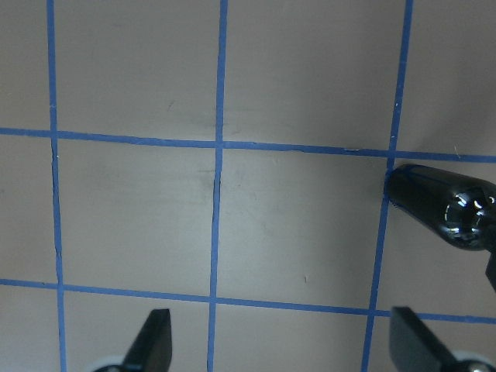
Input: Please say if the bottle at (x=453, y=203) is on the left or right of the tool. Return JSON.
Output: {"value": "right"}
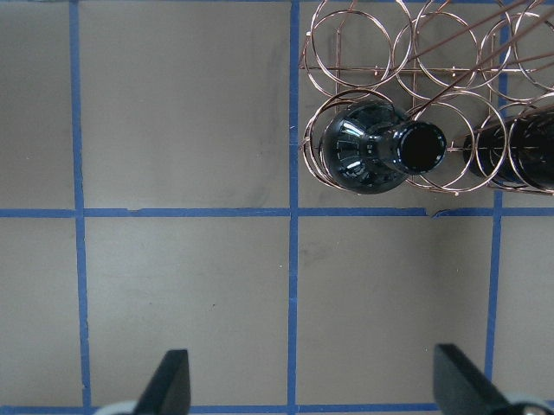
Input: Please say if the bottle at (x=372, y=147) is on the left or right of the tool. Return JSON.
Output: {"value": "right"}
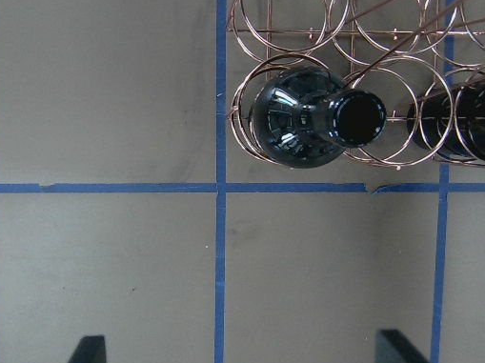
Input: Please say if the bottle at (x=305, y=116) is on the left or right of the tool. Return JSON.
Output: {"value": "right"}
